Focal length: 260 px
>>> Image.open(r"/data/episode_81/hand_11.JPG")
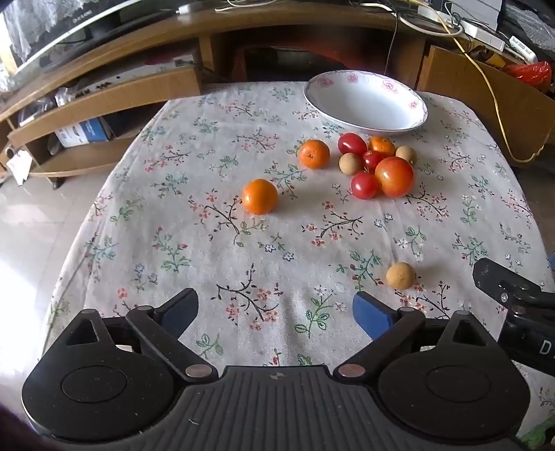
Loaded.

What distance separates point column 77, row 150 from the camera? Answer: roughly 60.8 cm
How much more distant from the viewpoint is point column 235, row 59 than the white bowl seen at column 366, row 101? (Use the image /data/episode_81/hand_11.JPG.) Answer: roughly 6.1 cm
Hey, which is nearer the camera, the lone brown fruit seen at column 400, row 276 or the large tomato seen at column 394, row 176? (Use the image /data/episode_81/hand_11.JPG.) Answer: the lone brown fruit
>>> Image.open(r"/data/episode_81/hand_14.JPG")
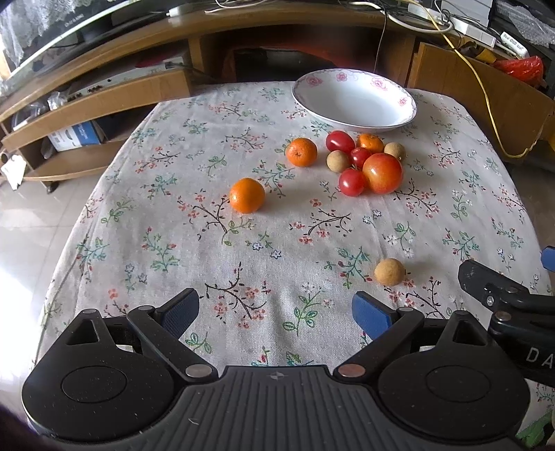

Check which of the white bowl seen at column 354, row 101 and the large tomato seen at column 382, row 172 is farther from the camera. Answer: the white bowl
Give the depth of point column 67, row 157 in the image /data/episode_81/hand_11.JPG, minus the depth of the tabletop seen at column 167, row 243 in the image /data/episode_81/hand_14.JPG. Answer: 35.6 cm
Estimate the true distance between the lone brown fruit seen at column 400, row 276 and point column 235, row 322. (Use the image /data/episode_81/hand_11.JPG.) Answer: roughly 14.2 cm
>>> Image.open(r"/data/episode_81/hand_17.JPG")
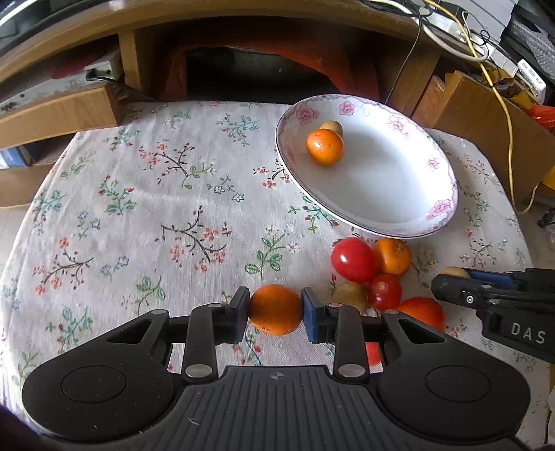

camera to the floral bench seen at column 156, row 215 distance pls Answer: roughly 19.7 cm
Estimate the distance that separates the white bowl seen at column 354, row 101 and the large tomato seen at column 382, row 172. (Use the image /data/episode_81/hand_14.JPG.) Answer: roughly 19.2 cm
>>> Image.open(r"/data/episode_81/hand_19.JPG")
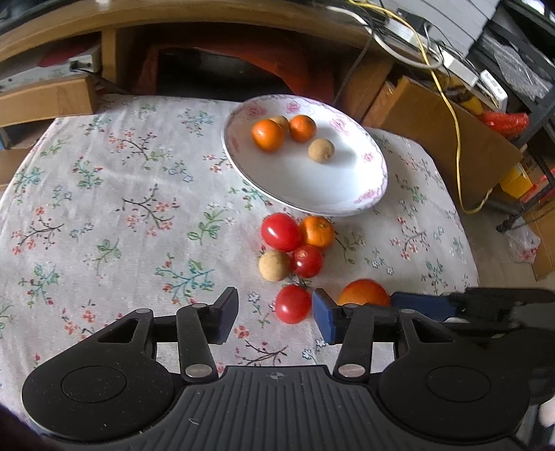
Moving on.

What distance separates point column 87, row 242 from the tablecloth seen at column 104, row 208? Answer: roughly 3.7 cm
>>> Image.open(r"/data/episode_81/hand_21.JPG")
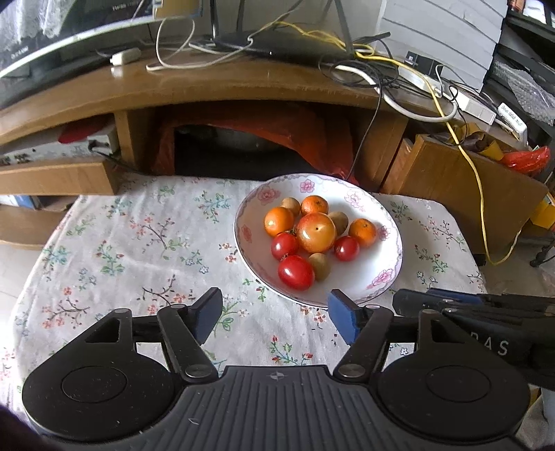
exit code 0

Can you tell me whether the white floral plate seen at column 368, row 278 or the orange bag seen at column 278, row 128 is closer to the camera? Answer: the white floral plate
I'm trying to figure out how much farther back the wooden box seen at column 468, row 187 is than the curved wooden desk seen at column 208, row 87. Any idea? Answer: roughly 9.2 cm
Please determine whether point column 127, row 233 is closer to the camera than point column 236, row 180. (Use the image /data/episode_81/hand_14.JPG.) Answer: yes
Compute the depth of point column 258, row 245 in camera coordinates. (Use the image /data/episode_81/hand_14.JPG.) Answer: roughly 23.7 cm
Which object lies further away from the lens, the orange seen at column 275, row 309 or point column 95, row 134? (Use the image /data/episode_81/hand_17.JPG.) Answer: point column 95, row 134
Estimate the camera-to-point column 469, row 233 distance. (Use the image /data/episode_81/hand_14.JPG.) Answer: roughly 23.0 cm
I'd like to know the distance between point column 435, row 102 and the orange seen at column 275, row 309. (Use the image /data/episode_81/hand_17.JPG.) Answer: roughly 38.6 cm
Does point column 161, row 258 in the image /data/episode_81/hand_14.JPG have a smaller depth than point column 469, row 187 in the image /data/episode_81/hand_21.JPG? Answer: yes
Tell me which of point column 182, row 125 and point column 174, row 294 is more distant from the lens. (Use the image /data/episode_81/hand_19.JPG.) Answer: point column 182, row 125
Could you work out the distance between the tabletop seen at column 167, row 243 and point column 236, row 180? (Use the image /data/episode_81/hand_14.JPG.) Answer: roughly 10.3 cm
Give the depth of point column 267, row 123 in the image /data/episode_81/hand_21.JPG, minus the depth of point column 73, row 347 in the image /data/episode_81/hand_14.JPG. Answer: 31.9 cm
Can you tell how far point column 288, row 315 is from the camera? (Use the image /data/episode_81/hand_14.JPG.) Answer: roughly 20.3 cm
